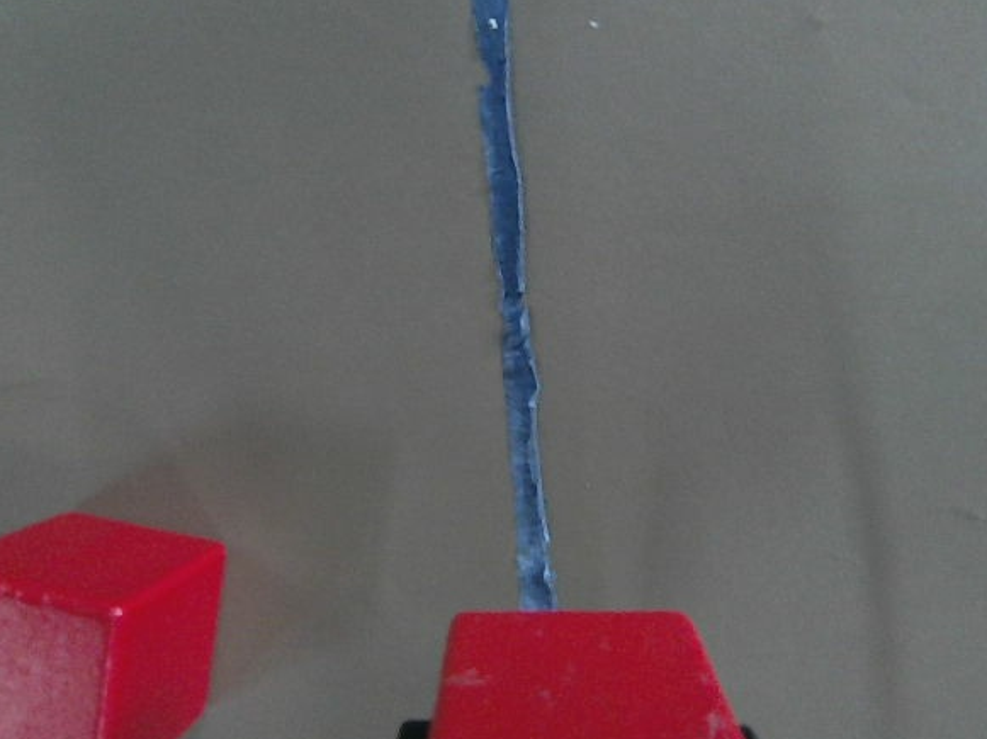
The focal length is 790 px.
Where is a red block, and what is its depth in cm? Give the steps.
Position in the image: (534, 682)
Edges: (442, 681), (716, 681)
Size in pixels = 716 - 442 = 274 px
Actual size ≈ 4.4 cm
Depth = focal length · actual size / size in pixels = 790 · 4.4 / 274 = 12.7 cm
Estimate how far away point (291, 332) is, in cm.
21.3
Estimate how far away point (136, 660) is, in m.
0.176
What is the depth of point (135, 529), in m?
0.215
